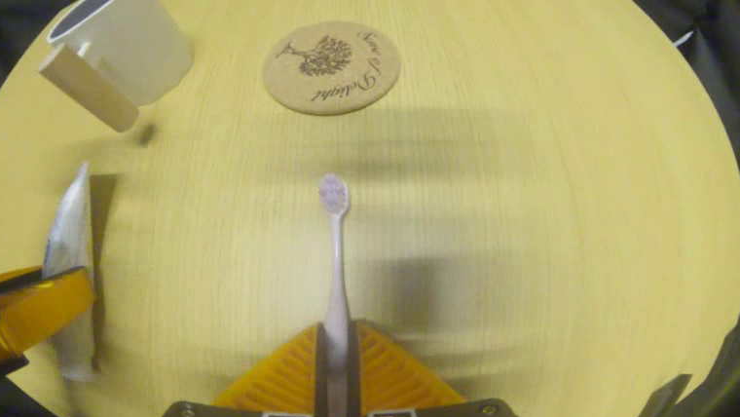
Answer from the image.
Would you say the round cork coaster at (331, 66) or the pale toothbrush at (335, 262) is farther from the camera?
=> The round cork coaster
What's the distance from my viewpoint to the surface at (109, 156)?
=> ~6.5 in
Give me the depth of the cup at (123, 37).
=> ~4.3 in
